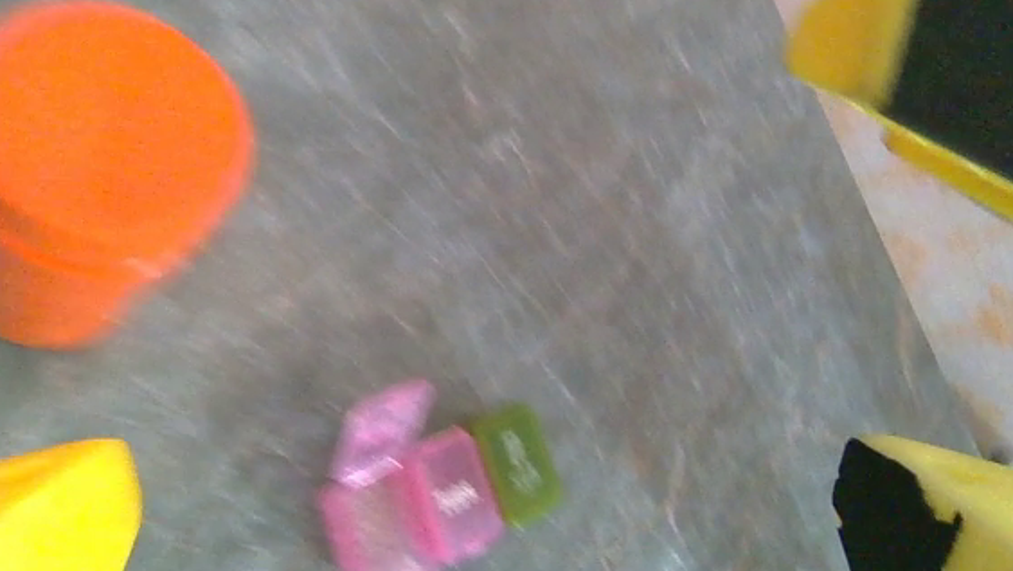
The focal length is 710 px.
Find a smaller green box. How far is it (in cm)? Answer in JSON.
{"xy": [510, 436], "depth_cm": 26.6}
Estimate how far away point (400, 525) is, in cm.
24.0
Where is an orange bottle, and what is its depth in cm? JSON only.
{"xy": [98, 137], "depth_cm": 13.3}
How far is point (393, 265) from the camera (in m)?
0.290
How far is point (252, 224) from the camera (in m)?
0.261
